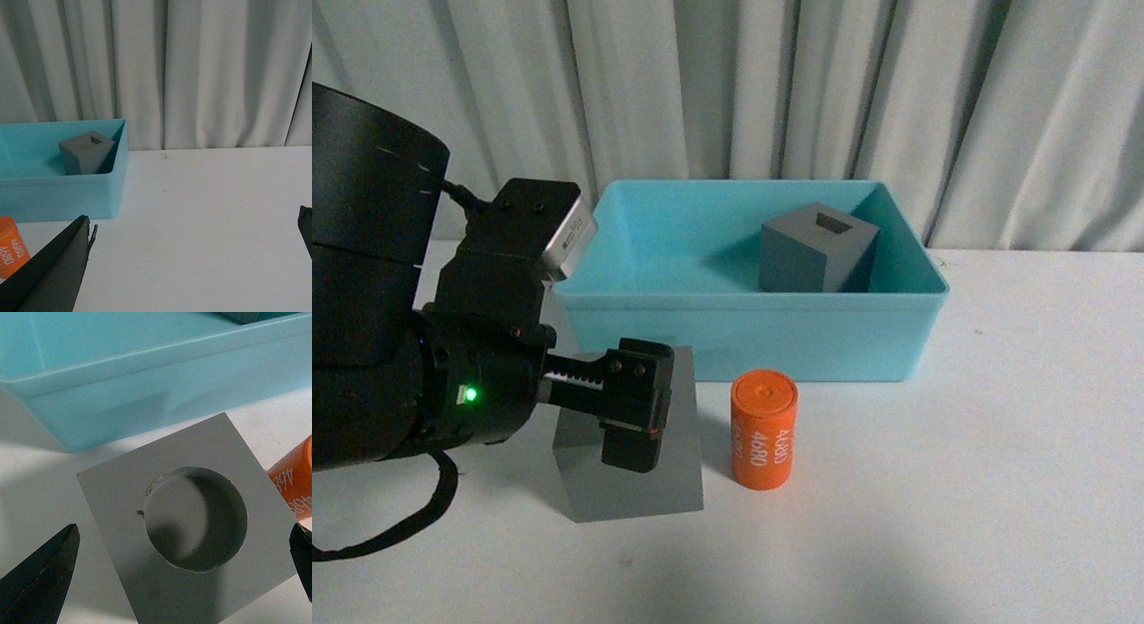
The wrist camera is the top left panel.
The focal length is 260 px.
Input: Determine the axial distance between the fingertips and the cylinder located at x=0, y=246.
[A] 314 mm
[B] 169 mm
Output: B
Input: To get the tool pointing straight at the cylinder located at x=0, y=246, which way do I go and by how much?
[A] right by 232 mm, down by 212 mm
[B] right by 232 mm, up by 212 mm
[C] left by 232 mm, down by 212 mm
[D] left by 232 mm, up by 212 mm
Output: C
